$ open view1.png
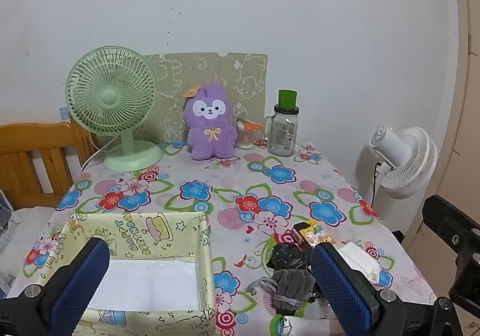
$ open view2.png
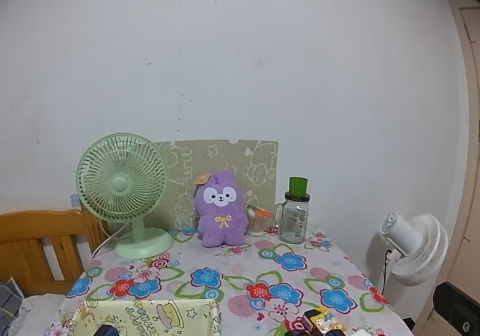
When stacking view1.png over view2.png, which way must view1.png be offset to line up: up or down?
down
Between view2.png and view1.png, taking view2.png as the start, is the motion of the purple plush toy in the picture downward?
no
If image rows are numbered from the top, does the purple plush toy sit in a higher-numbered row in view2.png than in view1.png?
yes
